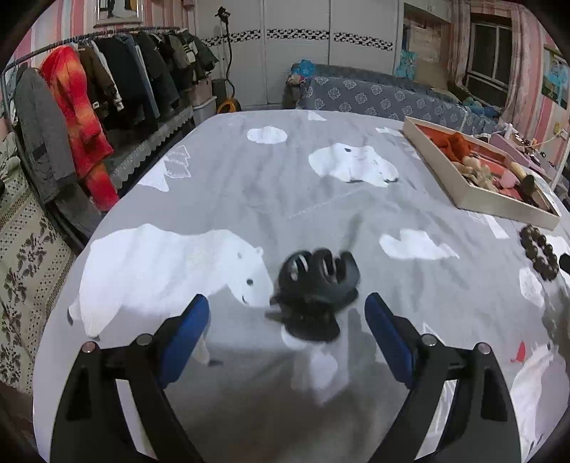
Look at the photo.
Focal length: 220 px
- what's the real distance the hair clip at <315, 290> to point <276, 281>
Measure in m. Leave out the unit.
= 0.044
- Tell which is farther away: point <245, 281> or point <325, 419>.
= point <245, 281>
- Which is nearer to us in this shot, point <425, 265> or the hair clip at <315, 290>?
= hair clip at <315, 290>
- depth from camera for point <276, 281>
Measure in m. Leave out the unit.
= 0.147
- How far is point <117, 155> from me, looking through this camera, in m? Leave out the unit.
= 1.155
